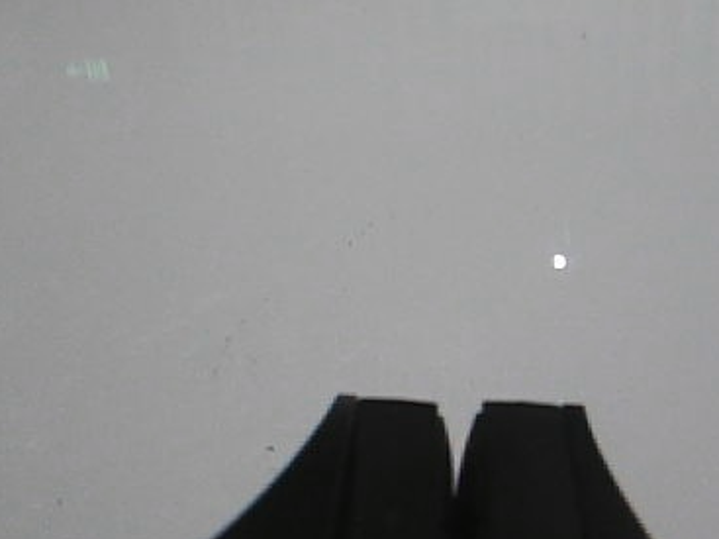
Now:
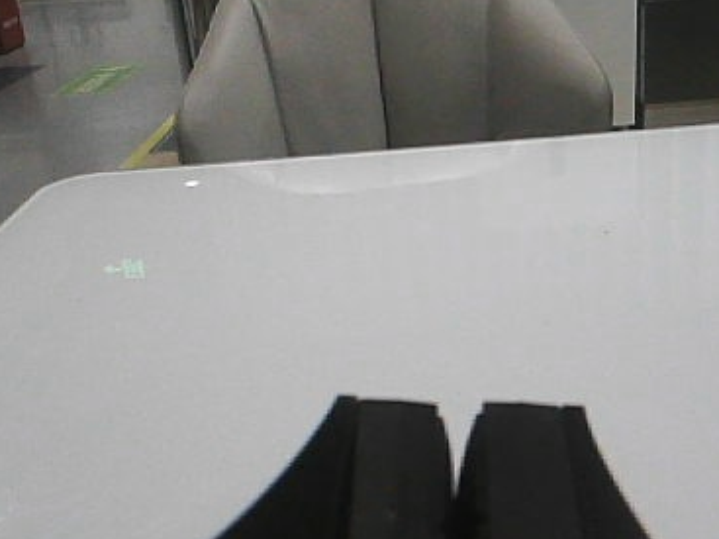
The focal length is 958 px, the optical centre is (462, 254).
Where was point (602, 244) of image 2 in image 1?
[581, 46]
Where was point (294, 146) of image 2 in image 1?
out of view
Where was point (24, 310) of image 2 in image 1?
out of view
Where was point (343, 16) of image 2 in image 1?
out of view
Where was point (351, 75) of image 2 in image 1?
out of view
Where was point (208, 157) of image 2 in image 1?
out of view
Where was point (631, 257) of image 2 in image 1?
[612, 61]
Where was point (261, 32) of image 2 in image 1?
out of view
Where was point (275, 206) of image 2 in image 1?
[235, 7]
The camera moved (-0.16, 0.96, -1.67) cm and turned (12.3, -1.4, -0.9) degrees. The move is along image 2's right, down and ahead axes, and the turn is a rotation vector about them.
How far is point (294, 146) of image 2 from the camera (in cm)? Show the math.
Match in image 1: out of view, so can't triangulate
Estimated depth: about 110.3 cm
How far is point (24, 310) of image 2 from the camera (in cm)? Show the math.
Match in image 1: out of view, so can't triangulate
Estimated depth: about 61.6 cm
